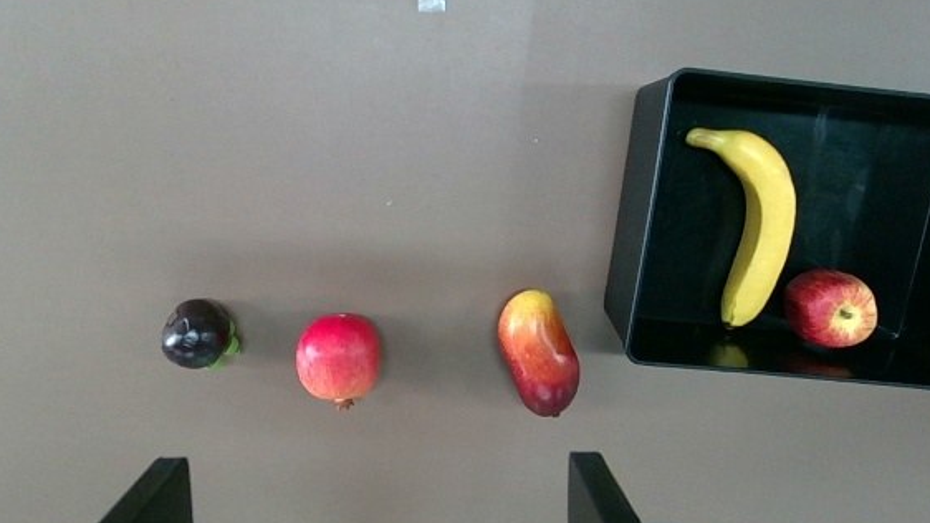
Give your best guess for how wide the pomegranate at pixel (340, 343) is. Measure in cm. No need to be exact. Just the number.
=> 7
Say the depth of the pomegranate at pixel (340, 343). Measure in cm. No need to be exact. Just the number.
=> 56
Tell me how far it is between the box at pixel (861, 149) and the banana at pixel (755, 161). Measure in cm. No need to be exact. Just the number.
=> 12
